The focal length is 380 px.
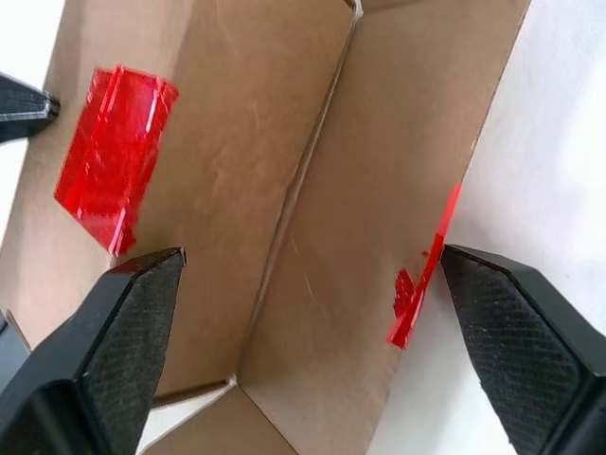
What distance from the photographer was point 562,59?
98 mm

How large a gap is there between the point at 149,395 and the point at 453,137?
94 mm

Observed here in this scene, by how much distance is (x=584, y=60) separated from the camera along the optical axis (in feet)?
0.316

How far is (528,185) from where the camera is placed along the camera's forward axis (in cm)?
10.0

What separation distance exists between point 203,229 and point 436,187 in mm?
66

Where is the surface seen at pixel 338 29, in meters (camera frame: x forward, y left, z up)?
(0.124, -0.014, 0.066)

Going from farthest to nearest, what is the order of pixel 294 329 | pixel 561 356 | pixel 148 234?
1. pixel 294 329
2. pixel 148 234
3. pixel 561 356

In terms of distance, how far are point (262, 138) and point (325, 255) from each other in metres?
0.042

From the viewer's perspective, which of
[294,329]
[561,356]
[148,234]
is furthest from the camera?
[294,329]

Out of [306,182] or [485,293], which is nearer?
[485,293]

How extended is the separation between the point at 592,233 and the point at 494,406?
5.0cm

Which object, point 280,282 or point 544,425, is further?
point 280,282

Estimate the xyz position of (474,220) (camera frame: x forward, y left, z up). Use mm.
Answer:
(102, -49, 2)

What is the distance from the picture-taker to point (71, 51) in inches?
4.99

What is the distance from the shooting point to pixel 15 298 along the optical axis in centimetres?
12.6

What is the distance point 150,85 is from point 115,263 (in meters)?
0.043

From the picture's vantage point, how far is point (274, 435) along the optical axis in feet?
0.419

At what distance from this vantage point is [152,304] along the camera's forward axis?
7.9 cm

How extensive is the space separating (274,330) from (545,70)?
0.116 meters

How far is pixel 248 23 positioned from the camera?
97 millimetres

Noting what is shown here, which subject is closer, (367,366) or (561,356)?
(561,356)

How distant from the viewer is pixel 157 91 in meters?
0.085

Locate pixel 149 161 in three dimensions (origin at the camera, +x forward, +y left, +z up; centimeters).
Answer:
(8.8, 3.5, 1.5)
